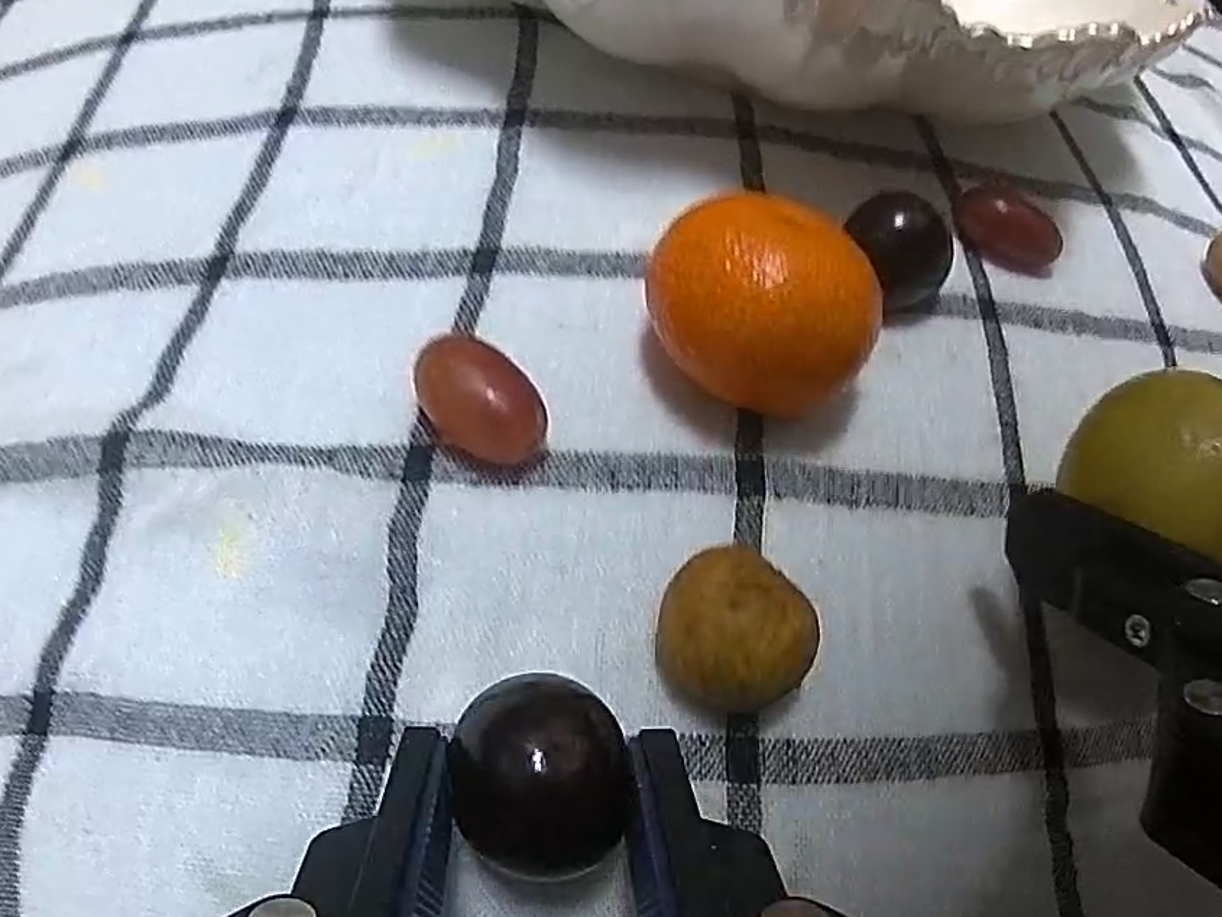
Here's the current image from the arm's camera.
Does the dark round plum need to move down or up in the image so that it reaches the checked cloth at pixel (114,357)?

Up.

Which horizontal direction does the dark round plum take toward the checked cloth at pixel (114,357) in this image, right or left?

Left.

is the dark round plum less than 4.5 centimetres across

Yes.

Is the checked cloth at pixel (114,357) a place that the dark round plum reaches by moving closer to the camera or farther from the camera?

Farther.

